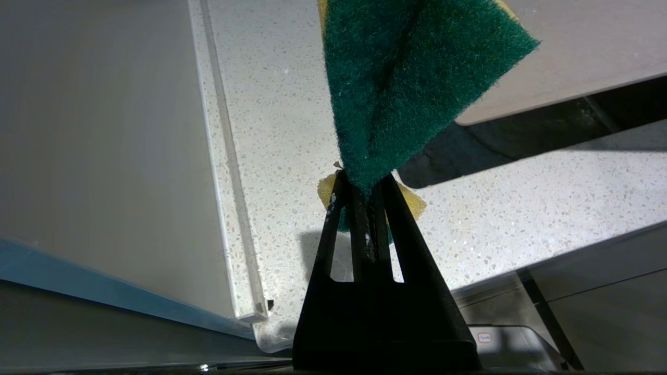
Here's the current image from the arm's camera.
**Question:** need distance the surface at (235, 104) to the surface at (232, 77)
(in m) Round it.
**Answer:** 0.04 metres

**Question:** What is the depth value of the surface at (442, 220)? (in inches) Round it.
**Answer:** Depth: 13 inches.

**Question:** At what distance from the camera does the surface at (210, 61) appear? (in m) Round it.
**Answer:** It's roughly 0.40 metres from the lens.

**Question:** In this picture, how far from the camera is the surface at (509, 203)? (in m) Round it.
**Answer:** That's 0.33 metres.

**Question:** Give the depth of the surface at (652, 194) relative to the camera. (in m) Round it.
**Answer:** Somewhere near 0.33 metres.

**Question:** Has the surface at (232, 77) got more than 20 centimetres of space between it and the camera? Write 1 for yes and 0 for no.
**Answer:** 1

